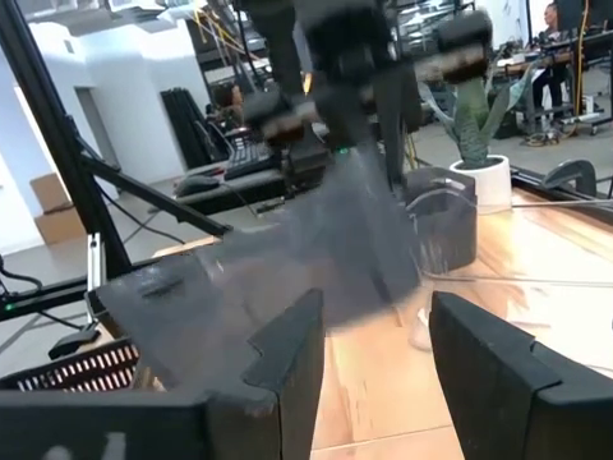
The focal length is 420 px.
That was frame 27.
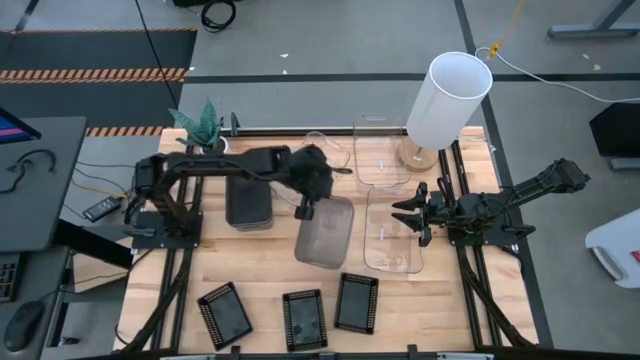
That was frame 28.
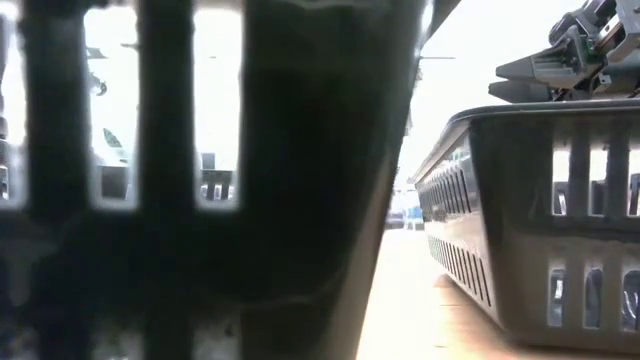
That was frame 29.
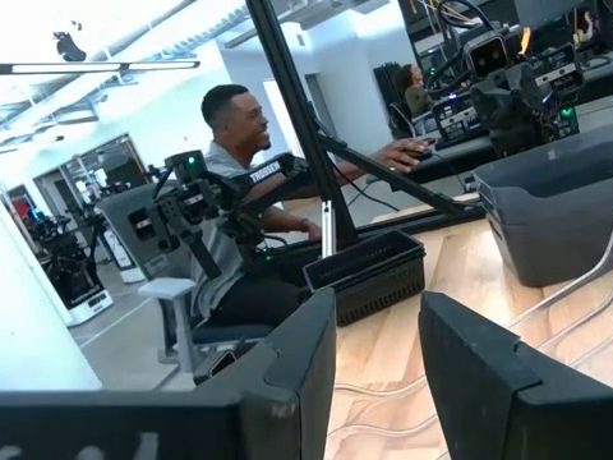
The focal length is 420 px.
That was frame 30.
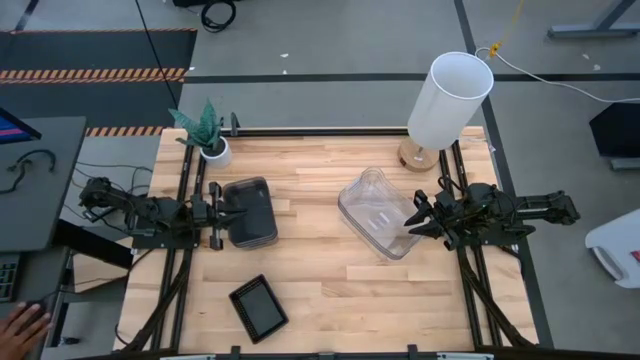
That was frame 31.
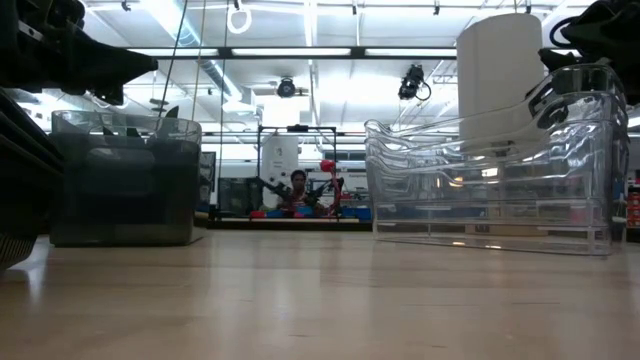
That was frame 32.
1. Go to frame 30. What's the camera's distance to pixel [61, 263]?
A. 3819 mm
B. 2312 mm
A.
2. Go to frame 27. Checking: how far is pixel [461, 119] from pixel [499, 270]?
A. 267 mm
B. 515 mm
A.
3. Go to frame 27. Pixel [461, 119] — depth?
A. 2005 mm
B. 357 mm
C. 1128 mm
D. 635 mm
D.
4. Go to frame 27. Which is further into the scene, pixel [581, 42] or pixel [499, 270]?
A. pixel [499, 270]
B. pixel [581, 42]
B.
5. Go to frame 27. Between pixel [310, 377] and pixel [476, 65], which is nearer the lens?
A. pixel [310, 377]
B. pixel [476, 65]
A.
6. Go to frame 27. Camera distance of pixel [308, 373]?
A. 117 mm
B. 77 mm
B.
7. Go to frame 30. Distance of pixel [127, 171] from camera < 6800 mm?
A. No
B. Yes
B.
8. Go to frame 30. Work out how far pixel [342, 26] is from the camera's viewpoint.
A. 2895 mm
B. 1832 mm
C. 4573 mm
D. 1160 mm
C.
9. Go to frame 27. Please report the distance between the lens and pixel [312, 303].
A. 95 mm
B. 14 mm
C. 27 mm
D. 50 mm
A.
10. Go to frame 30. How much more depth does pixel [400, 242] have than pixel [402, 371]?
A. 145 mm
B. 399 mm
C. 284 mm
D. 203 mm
D.
